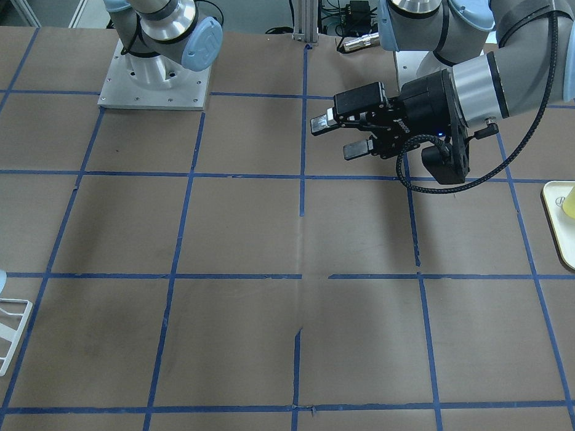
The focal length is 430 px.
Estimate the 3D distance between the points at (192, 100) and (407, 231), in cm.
61.0
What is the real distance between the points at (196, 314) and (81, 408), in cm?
23.1
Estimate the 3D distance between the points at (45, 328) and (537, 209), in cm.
101.5
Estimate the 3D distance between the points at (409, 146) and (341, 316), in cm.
38.2
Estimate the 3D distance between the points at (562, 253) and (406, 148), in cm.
52.0
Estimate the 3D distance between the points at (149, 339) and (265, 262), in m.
0.249
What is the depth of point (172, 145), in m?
0.993
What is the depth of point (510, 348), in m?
0.800
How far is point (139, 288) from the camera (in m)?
0.826
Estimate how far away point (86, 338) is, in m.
0.774
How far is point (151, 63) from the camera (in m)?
1.018
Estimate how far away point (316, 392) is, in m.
0.745
